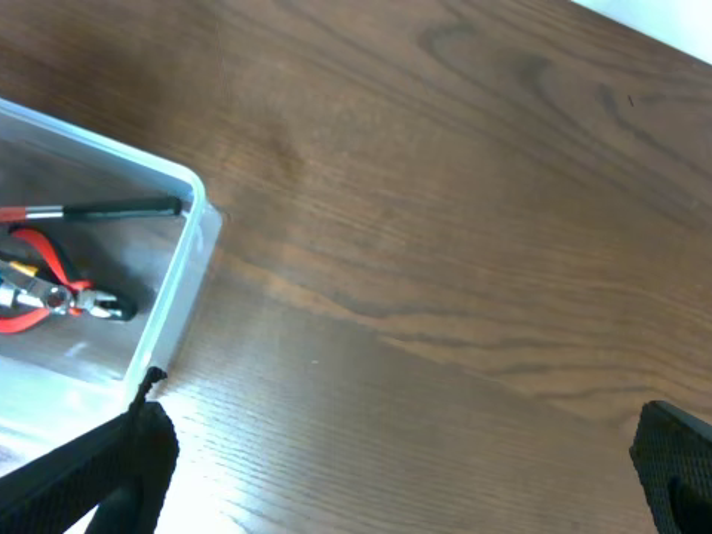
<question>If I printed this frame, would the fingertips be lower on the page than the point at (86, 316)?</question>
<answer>yes</answer>
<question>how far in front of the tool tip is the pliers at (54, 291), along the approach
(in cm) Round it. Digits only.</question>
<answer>23</answer>
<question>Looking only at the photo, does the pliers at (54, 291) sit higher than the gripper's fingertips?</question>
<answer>yes</answer>
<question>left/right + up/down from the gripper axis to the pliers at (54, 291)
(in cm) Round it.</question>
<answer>left 25 and down 9</answer>
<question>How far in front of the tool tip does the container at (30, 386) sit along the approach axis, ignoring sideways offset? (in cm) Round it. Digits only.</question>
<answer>22</answer>
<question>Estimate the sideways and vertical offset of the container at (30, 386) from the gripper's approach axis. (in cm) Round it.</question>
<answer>left 29 and down 17</answer>
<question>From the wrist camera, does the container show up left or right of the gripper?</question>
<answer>left</answer>
